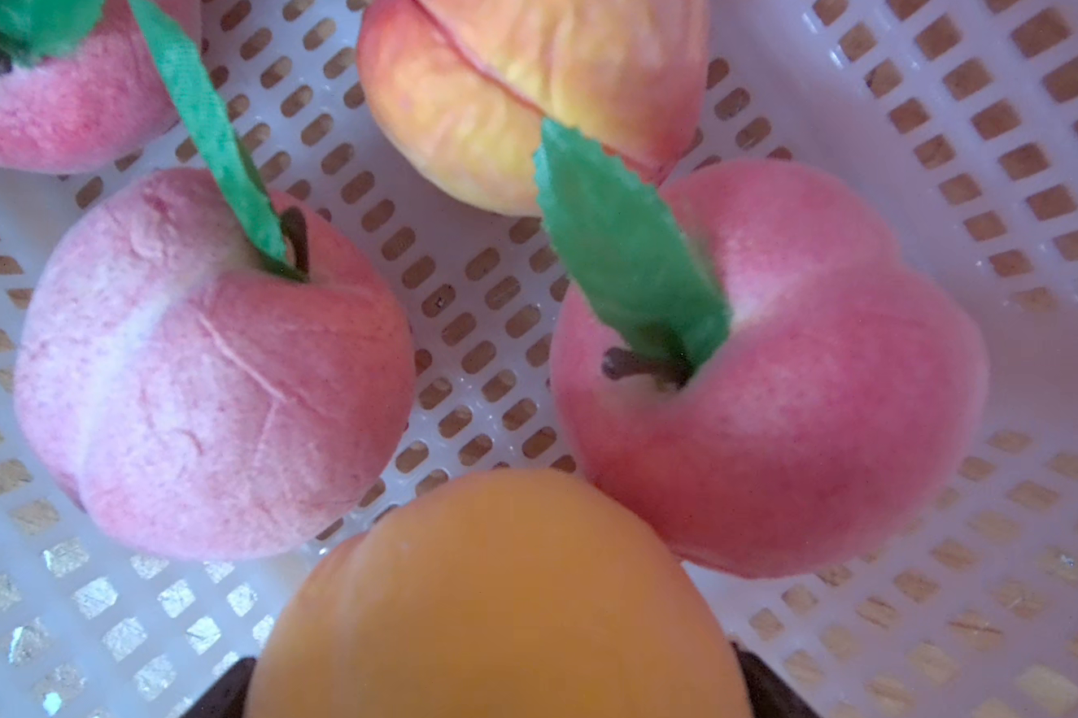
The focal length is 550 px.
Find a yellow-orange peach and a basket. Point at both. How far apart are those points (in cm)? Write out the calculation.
Yellow-orange peach: at (538, 14), depth ~ 9.0 cm
Basket: at (1026, 62), depth ~ 11.0 cm
Gap across the image ~ 10.0 cm
Depth gap = 11.0 - 9.0 = 2.0 cm
Distance = sqrt(gap across the image**2 + depth gap**2) = sqrt(10.0**2 + 2.0**2) = 10.2 cm
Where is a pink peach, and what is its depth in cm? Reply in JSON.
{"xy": [212, 387], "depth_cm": 9.0}
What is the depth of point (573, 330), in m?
0.107
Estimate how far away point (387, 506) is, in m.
0.162
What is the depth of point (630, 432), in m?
0.095
